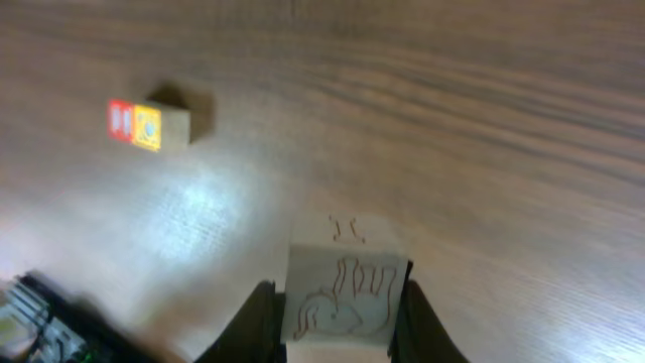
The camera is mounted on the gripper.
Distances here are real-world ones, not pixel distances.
<question>Say how far point [238, 335] is from point [395, 205]. Tell me briefly.</question>
<answer>Going straight from point [238, 335] to point [395, 205] covers 6.3 inches.</answer>
<question>Give the depth of point [395, 205] relative to the camera. Tell me briefly.</question>
<answer>Measured from the camera, point [395, 205] is 8.2 inches away.</answer>
<question>I need the actual distance from point [608, 125] to point [217, 322], not the on-screen one. Use a full sentence.</question>
<answer>Taking depth into account, point [608, 125] and point [217, 322] are 12.6 inches apart.</answer>
<question>How far from the camera would you say point [560, 39] is? Use a full sentence.</question>
<answer>The distance between the camera and point [560, 39] comes out to 6.2 inches.</answer>
<question>Measure the straight-line distance from point [560, 39] to point [222, 166]. Tell me briefly.</question>
<answer>As the crow flies, point [560, 39] to point [222, 166] is 9.1 inches.</answer>
<question>I'd like the distance from the camera to point [217, 322]. Tell me briefly.</question>
<answer>The distance between the lens and point [217, 322] is 12.0 inches.</answer>
